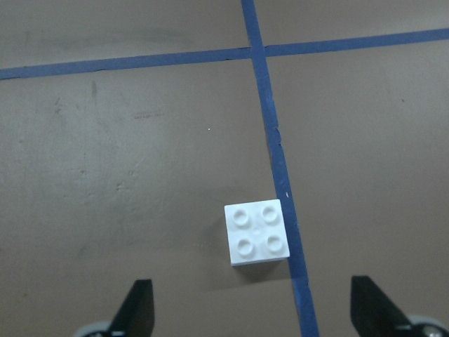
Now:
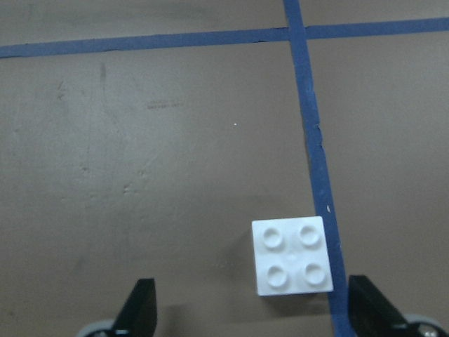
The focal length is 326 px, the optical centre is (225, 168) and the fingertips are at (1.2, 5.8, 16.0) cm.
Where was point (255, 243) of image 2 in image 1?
[227, 222]
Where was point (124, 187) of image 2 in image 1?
[117, 185]
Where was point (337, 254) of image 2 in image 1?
[295, 230]
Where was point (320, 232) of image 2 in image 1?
[279, 211]
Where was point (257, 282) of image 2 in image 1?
[230, 254]
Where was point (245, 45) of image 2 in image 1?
[215, 63]
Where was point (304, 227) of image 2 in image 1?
[265, 208]
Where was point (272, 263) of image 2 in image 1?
[241, 237]
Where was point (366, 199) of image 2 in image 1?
[317, 185]
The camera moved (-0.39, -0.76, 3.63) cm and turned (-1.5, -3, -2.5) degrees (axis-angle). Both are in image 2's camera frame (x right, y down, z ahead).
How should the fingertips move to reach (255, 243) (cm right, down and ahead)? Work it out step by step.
In image 1: (227, 222)
Lens distortion: small
With the camera's turn undone = (227, 222) rotated by (1.5, 3, 2.5) degrees = (242, 214)
Shift in y = 214 - 243 = -29 px
Pixels from centre = 214 - 168 = 46 px
Depth = (focal length * move down - pixels from centre * move ahead) / shift = (326 * (-0.76) - 46 * 3.63) / (-29) = (-247.76 - 166.98) / (-29) = -414.74 / (-29) = 14.3 cm
Right of the camera = (x - centre x) * depth / focal length = (255 - 225) * 14.3 / 326 = 1.3 cm
Down from the camera = (y - centre y) * depth / focal length = (243 - 168) * 14.3 / 326 = 3.3 cm
Offset = (right, down, depth) - fingertips = (1.3, 3.3, 14.3) - (1.2, 5.8, 16.0) = (0.1, -2.5, -1.7) cm
Is that point where the fingertips would close? no
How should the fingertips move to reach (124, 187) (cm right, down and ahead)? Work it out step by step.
In image 1: (117, 185)
Lens distortion: small
With the camera's turn undone = (117, 185) rotated by (1.5, 3, 2.5) degrees = (135, 172)
Shift in y = 172 - 187 = -15 px
Pixels from centre = 172 - 168 = 4 px
Depth = (focal length * move down - pixels from centre * move ahead) / shift = (326 * (-0.76) - 4 * 3.63) / (-15) = (-247.76 - 14.52) / (-15) = -262.28 / (-15) = 17.5 cm
Right of the camera = (x - centre x) * depth / focal length = (124 - 225) * 17.5 / 326 = -5.4 cm
Down from the camera = (y - centre y) * depth / focal length = (187 - 168) * 17.5 / 326 = 1.0 cm
Offset = (right, down, depth) - fingertips = (-5.4, 1.0, 17.5) - (1.2, 5.8, 16.0) = (-6.6, -4.8, 1.5) cm
Is that point where the fingertips would close? no
